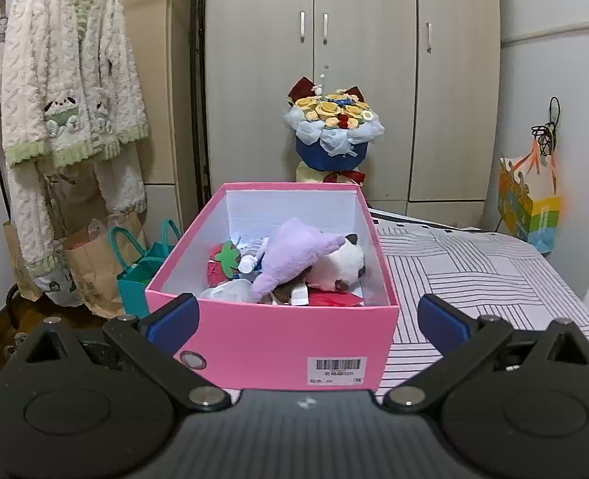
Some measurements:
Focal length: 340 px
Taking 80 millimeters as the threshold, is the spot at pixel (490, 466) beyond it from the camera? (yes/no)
no
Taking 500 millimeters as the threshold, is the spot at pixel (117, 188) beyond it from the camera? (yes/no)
yes
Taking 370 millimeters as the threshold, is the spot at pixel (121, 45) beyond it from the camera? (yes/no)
yes
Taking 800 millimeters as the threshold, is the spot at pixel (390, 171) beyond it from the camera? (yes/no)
yes
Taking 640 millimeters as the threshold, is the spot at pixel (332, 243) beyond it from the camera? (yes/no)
no
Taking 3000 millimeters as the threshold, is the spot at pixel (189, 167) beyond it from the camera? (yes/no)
no
